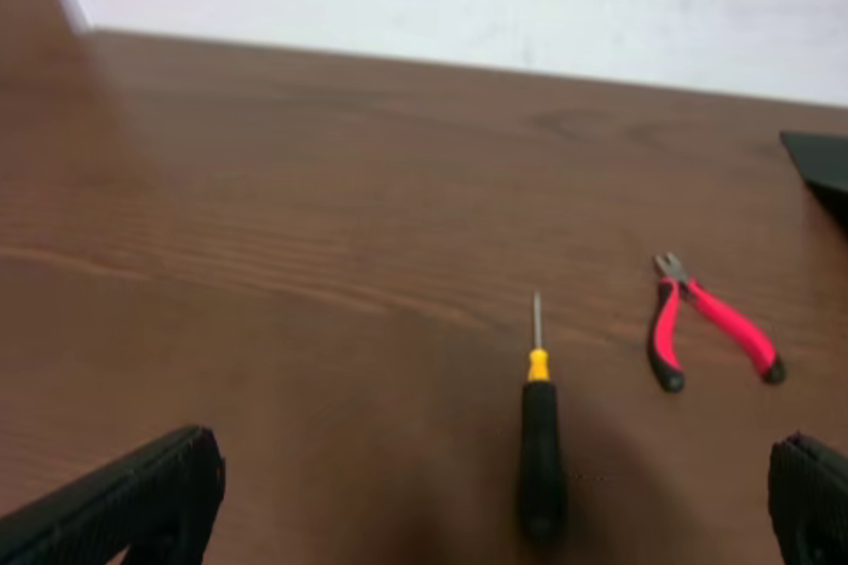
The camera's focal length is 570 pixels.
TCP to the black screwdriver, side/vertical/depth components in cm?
right by 2.0 cm, down by 12.9 cm and forward by 11.2 cm
